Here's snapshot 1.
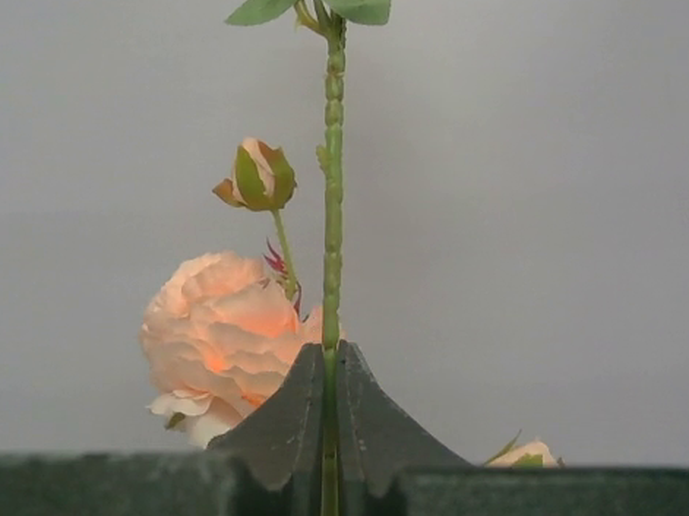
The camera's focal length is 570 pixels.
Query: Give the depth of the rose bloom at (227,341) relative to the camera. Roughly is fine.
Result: 7 in
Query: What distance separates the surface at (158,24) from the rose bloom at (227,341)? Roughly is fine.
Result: 14 in
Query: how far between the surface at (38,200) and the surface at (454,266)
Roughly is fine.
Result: 14 in
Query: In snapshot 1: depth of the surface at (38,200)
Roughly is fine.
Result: 18 in
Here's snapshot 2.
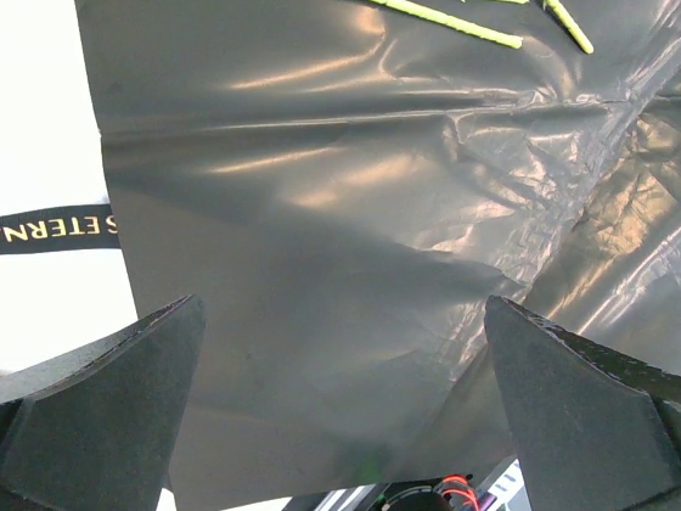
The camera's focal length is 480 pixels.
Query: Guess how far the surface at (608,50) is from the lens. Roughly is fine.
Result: 11 in
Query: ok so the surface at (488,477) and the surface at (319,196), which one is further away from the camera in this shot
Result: the surface at (488,477)
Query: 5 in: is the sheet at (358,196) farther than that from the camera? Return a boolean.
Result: true
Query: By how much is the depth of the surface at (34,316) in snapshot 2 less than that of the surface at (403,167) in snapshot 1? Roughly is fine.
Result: 8 in
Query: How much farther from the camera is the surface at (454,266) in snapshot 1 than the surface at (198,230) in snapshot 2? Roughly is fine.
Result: 7 in
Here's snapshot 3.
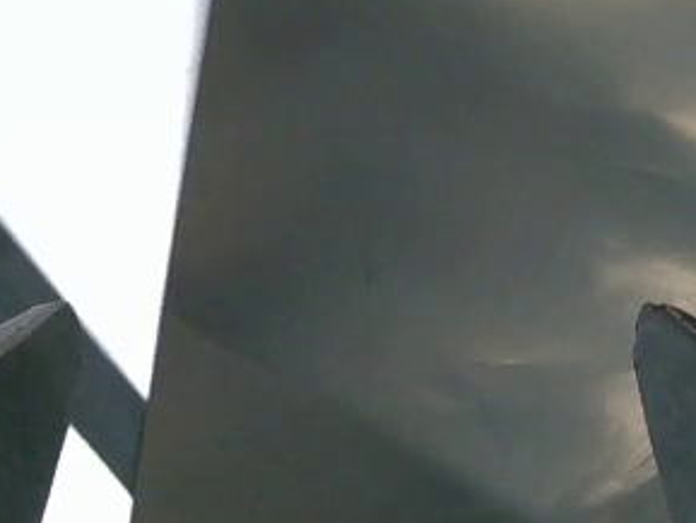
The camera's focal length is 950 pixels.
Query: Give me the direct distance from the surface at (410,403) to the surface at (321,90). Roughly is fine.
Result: 4 in
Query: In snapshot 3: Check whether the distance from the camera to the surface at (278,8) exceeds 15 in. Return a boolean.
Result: false
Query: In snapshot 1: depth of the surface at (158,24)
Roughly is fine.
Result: 18 in
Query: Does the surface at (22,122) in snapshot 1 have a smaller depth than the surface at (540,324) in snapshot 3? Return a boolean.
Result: false
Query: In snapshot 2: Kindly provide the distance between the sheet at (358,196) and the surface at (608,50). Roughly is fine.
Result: 7 in
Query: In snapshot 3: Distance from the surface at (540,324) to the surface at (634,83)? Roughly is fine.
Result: 3 in
